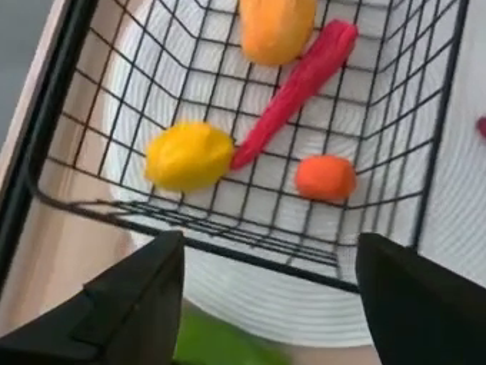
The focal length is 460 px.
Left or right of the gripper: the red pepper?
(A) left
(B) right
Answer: (B) right
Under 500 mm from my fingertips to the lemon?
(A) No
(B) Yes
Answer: (B) Yes
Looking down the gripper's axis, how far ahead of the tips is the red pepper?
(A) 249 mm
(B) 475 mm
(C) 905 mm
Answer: (A) 249 mm
